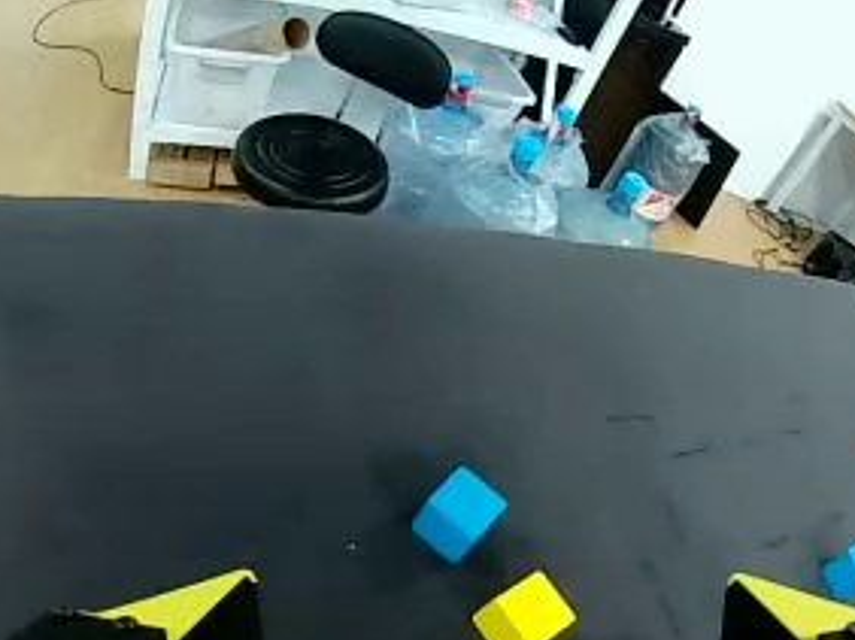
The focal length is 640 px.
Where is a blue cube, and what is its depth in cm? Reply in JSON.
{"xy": [465, 505], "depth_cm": 29.3}
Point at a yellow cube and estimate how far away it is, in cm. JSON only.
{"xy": [526, 617], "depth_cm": 26.7}
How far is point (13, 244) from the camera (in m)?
0.30
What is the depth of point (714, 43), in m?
2.12
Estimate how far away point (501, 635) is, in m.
0.27
